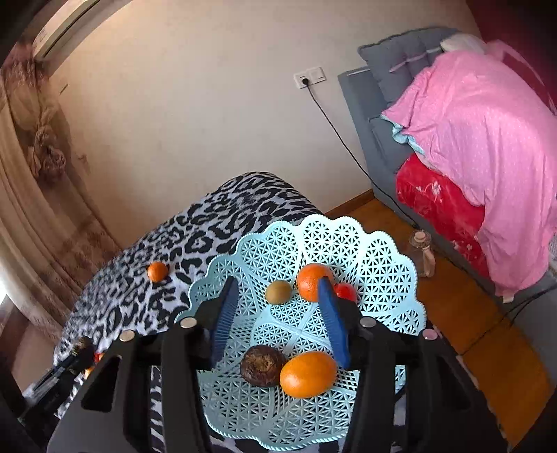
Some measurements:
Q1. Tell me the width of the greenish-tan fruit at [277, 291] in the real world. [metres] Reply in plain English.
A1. The breadth of the greenish-tan fruit at [277, 291] is about 0.028 metres.

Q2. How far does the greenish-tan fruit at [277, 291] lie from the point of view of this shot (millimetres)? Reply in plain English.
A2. The greenish-tan fruit at [277, 291] is at a depth of 211 millimetres.

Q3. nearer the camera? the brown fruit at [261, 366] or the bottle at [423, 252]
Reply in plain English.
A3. Between the brown fruit at [261, 366] and the bottle at [423, 252], the one closer to the camera is the brown fruit.

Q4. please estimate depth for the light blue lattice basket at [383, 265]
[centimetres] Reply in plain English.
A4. From the viewpoint of this photo, the light blue lattice basket at [383, 265] is 16.9 centimetres away.

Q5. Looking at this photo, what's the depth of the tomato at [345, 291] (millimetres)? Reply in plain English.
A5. In camera coordinates, the tomato at [345, 291] has a depth of 175 millimetres.

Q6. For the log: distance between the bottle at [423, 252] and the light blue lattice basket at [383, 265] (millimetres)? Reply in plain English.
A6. Straight-line distance, the bottle at [423, 252] to the light blue lattice basket at [383, 265]: 804 millimetres.

